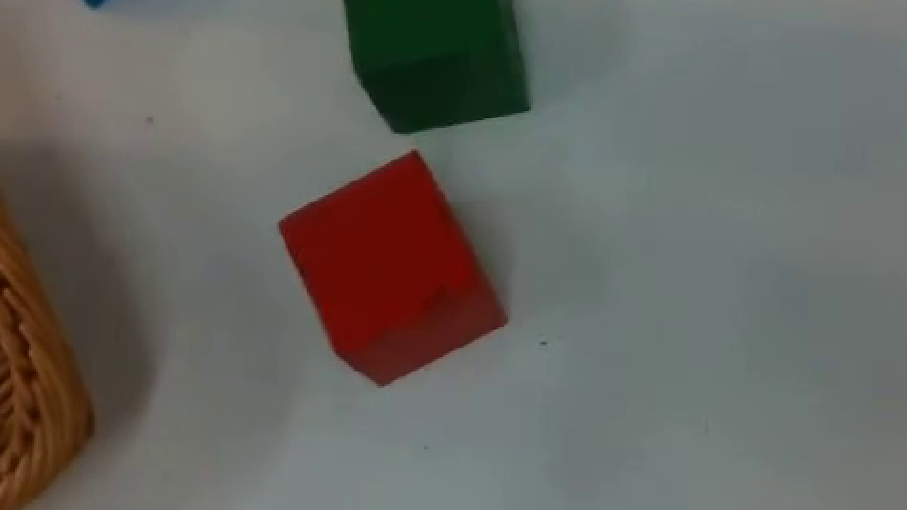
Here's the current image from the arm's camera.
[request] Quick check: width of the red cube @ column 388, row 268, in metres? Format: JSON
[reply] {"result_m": 0.050}
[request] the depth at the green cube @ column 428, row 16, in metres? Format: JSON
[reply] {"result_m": 0.369}
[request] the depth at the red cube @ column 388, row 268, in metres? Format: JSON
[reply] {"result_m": 0.349}
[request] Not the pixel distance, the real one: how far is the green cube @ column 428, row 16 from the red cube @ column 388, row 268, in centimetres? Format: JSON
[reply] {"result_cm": 8.4}
